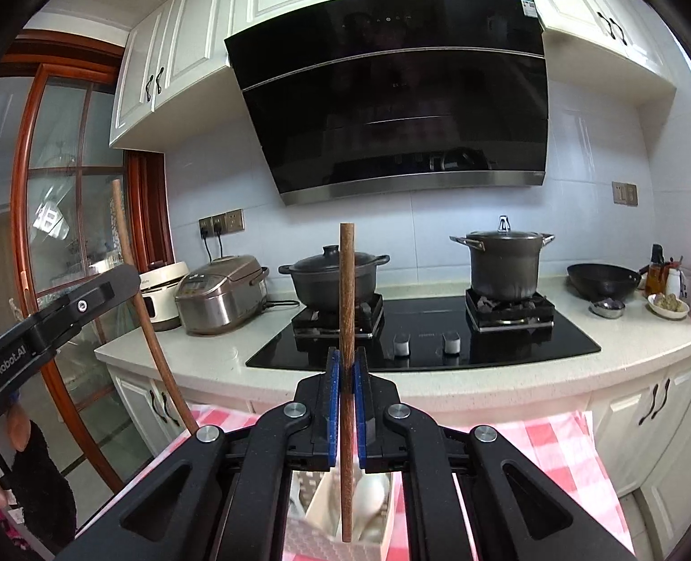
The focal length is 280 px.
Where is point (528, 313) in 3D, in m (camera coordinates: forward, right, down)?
(0.558, 0.437, 0.075)

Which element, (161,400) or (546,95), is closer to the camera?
(546,95)

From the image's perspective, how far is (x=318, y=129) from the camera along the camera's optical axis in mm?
737

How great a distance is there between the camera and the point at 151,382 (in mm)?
651

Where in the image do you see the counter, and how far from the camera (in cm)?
[479, 378], 42.5 cm

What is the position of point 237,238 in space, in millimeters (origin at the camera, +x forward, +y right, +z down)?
(1123, -462, -183)

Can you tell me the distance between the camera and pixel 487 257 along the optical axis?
1.943 feet

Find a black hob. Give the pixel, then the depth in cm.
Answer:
(434, 337), 60.8 cm

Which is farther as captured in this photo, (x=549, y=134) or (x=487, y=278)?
(x=549, y=134)

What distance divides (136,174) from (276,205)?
83.9cm

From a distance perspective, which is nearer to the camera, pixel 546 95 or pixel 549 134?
pixel 546 95

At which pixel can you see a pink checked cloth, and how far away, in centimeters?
[560,445], 30.0 centimeters

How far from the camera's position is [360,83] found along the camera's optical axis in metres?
0.621

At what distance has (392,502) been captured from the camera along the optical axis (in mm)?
207

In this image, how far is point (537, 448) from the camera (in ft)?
1.046

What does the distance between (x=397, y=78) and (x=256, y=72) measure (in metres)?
0.404

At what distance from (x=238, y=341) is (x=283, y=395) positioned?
32.3 cm

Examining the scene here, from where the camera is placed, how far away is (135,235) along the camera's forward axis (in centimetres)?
109.0

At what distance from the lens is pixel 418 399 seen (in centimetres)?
41.8

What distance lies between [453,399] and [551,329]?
34.3 cm
